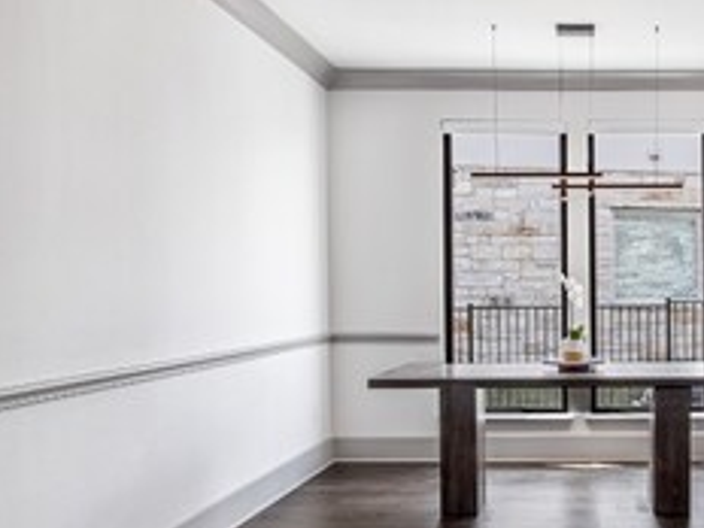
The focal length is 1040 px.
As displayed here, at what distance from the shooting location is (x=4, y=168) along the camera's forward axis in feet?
11.4

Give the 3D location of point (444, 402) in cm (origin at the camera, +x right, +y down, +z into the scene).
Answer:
(50, 74, 552)

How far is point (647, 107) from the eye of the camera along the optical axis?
23.2 feet

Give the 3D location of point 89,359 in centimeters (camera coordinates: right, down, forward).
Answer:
(-90, 35, 399)

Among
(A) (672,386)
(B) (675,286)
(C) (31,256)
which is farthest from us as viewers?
(B) (675,286)

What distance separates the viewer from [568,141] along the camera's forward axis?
23.7 feet

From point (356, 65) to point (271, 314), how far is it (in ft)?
6.74

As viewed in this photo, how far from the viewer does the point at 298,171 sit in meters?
6.73

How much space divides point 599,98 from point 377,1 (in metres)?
2.21

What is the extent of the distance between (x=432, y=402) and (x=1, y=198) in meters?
4.22

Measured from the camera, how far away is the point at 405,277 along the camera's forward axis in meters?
7.40

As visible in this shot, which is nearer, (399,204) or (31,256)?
(31,256)

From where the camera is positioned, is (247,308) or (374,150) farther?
(374,150)

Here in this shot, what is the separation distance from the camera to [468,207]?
744 centimetres

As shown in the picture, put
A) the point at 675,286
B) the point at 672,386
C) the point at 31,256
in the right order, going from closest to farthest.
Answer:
the point at 31,256 → the point at 672,386 → the point at 675,286

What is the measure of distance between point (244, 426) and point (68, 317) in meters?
2.01

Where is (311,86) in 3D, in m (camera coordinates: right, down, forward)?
(-0.23, -1.16, 7.05)

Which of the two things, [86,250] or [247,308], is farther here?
[247,308]

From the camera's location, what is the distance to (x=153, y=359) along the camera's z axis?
454 centimetres

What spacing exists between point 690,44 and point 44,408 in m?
4.35

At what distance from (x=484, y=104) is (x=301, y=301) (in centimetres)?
191

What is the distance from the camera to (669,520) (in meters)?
5.10

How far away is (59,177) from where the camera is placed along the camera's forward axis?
3799 mm
